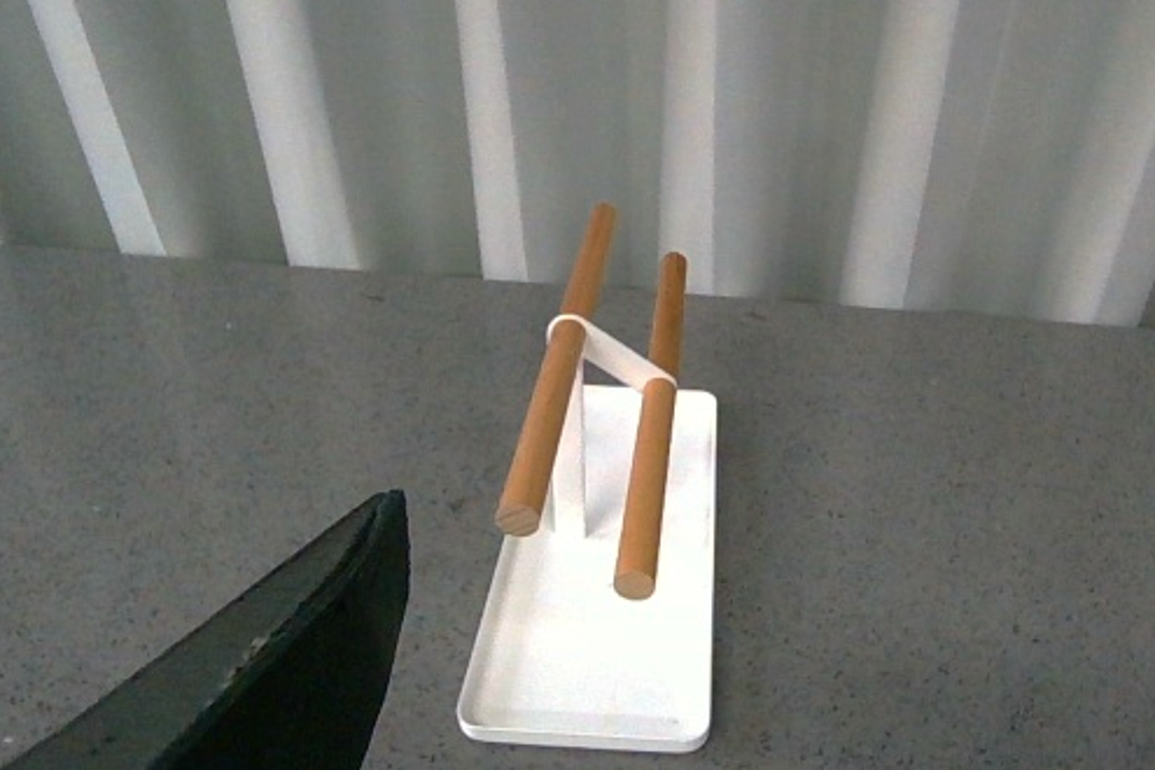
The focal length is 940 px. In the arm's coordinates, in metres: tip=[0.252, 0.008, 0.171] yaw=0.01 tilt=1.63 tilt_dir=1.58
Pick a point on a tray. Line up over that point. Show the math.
Tray: at (593, 638)
Spot straight below the gripper: below the picture
Offset right in the picture ≈ -0.049 m
Offset up in the picture ≈ 0.242 m
Picture right, in the arm's axes = (cos(yaw), sin(yaw)) = (cos(0.01), sin(0.01)) = (1.000, 0.010)
Picture up, in the arm's axes = (-sin(yaw), cos(yaw)) = (-0.010, 1.000)
Move = offset right × picture right + offset up × picture up = -0.049 × (1.000, 0.010) + 0.242 × (-0.010, 1.000) = (-0.051, 0.242) m
Goal = tip + move = (0.252, 0.008) + (-0.051, 0.242) = (0.201, 0.250) m
Distance to move = √((-0.051)² + 0.242²) = 0.247 m
Lined up before moving (within 0.02 m)? 0.247 ≥ 0.02, so no
